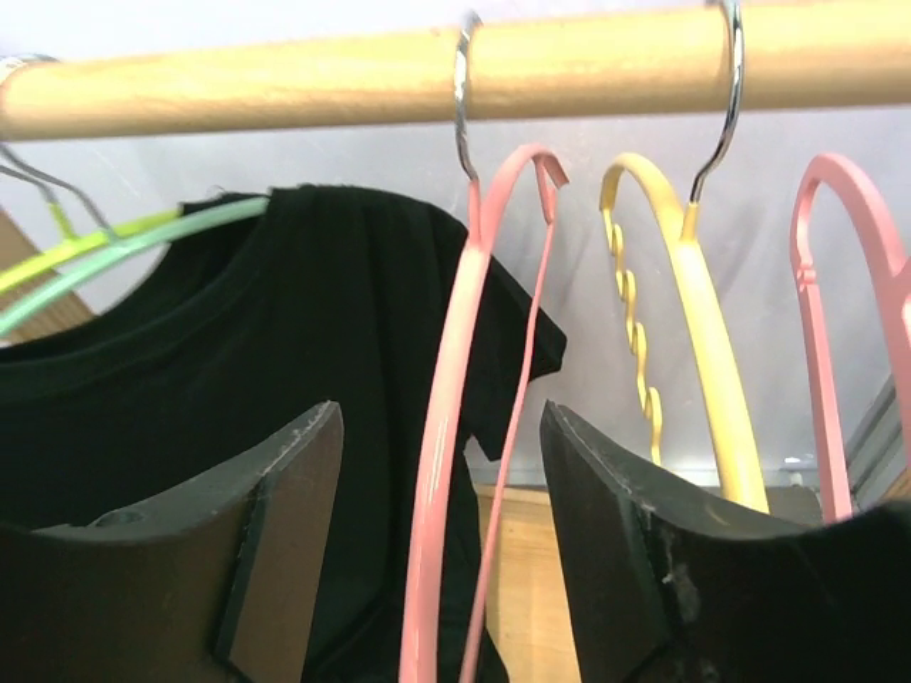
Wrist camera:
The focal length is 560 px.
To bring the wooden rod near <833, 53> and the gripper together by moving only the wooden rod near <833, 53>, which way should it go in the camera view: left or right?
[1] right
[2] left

2

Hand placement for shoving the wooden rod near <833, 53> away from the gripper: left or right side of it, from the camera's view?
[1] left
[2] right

1

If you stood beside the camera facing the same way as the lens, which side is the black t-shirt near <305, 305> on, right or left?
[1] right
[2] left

2

